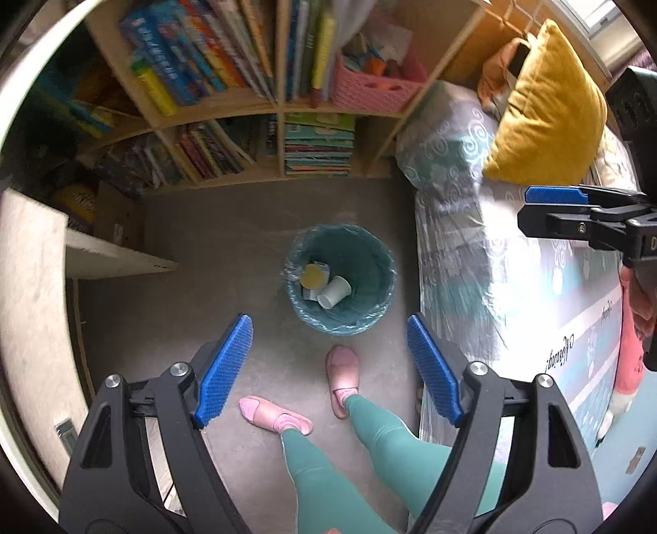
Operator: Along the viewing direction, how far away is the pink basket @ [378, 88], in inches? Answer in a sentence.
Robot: Looking through the camera, the pink basket @ [378, 88] is about 15.9 inches away.
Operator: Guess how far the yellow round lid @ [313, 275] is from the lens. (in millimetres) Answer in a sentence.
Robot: The range from the camera to the yellow round lid @ [313, 275] is 723 millimetres.
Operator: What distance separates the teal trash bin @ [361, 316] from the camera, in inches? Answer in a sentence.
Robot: From the viewpoint of this photo, the teal trash bin @ [361, 316] is 22.0 inches away.
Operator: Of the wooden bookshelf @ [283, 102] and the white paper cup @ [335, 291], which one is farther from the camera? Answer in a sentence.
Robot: Of the white paper cup @ [335, 291] and the wooden bookshelf @ [283, 102], the one farther from the camera is the white paper cup.
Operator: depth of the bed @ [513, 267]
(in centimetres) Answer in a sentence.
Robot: In camera coordinates, the bed @ [513, 267] has a depth of 42.5 centimetres.
